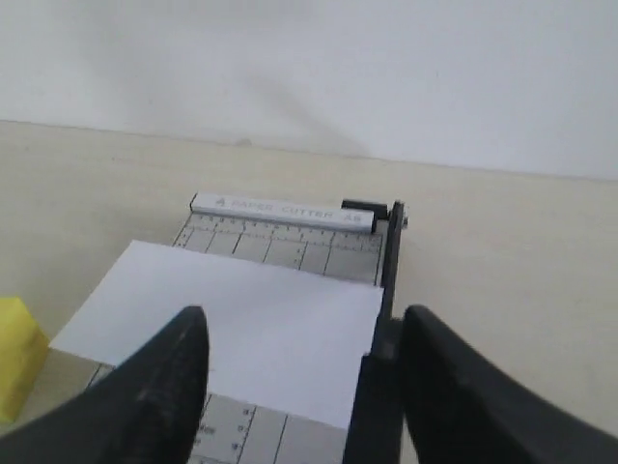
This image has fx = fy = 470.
Query: Which side of the fingers is the yellow cube at pixel <24, 345> on, and how far over (cm)? Round it. Don't use digits.
Result: left by twenty centimetres
Query: Along the direction of approach, how far does the paper at pixel <293, 331> lie ahead of the tips (cm)? Round it. Don't use digits.
Result: eighteen centimetres
Query: Robot self-check: advance 8 centimetres in gripper direction; still short of the yellow cube at pixel <24, 345>?
Result: yes
